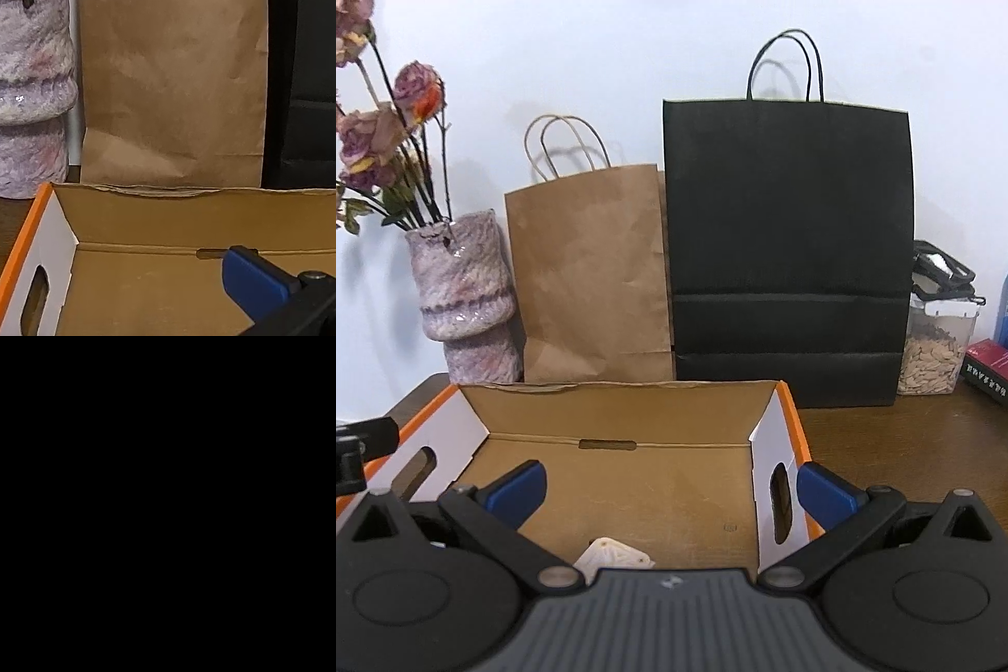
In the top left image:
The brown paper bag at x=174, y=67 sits 433 mm from the camera.
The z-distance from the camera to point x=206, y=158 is 461 mm.
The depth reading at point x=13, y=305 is 226 mm.
